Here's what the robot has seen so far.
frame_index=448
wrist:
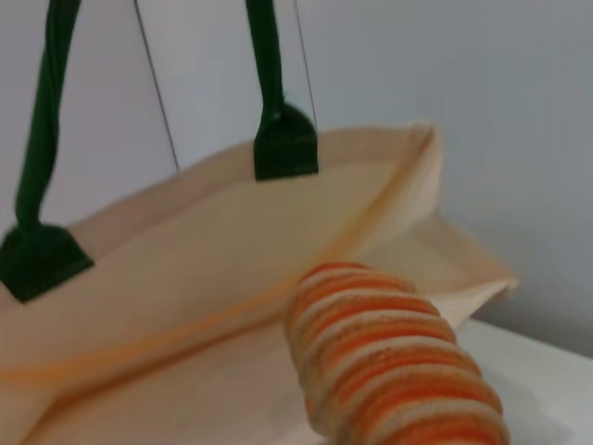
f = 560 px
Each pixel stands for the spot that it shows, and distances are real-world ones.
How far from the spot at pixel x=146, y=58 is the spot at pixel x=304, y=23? ~42.6 cm
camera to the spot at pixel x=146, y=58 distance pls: ~90.3 cm
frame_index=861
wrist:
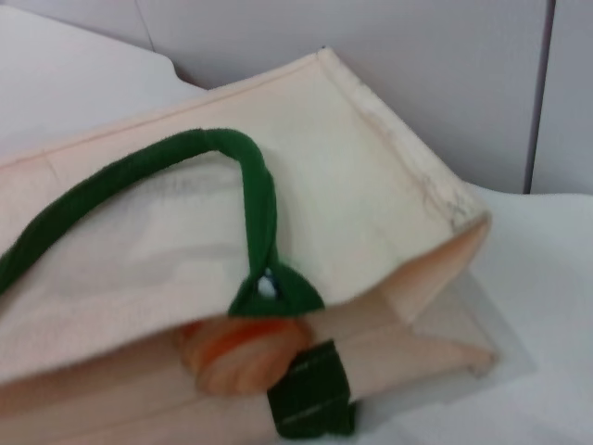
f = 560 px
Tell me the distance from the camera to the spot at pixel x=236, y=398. ~25.4 cm
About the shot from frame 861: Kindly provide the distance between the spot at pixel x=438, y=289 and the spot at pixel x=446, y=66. ~15.2 cm
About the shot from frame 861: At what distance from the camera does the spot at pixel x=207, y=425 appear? ~24.8 cm
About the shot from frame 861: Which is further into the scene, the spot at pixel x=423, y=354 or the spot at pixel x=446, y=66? the spot at pixel x=446, y=66
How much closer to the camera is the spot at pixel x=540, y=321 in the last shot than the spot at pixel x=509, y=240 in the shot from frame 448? 19.1 cm
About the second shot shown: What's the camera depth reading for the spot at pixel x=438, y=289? ~27.9 cm
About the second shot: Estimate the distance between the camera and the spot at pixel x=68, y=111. ~53.2 cm
